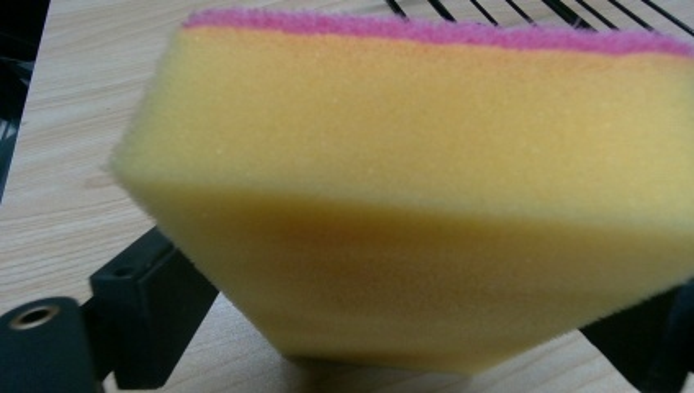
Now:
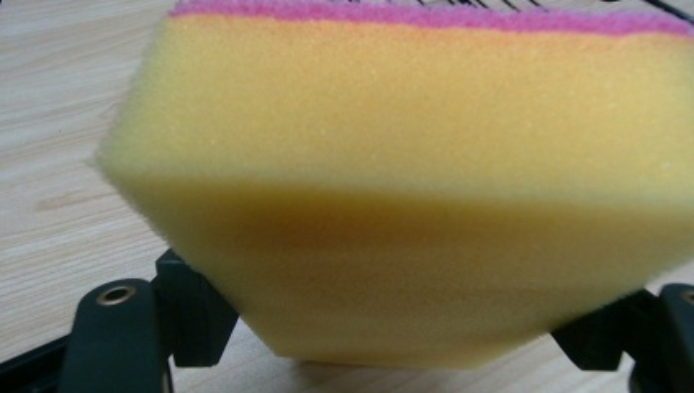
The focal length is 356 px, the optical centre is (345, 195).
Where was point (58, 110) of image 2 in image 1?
[106, 88]
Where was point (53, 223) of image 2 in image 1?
[99, 202]
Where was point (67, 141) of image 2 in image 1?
[115, 119]
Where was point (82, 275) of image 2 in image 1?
hidden
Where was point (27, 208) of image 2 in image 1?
[75, 186]
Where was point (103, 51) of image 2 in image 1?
[151, 29]
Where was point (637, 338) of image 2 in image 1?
on the gripper
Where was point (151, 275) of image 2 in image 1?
hidden
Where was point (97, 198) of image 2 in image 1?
hidden
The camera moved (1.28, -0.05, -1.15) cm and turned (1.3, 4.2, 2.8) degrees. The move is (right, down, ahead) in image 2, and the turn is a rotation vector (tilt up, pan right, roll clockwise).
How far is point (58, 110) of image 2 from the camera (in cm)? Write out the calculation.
In image 1: (106, 88)
Lens distortion: small
Without the rotation = (106, 88) rotated by (-1.3, -4.2, -2.8) degrees = (63, 104)
Parallax in y = 104 - 110 = -6 px, too small to triangulate
Depth ≈ 20.5 cm
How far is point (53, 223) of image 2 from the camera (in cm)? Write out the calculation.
In image 1: (99, 202)
Lens distortion: small
Without the rotation = (99, 202) rotated by (-1.3, -4.2, -2.8) degrees = (59, 224)
Parallax in x = 59 - 53 = 6 px, too small to triangulate
Depth ≈ 16.5 cm
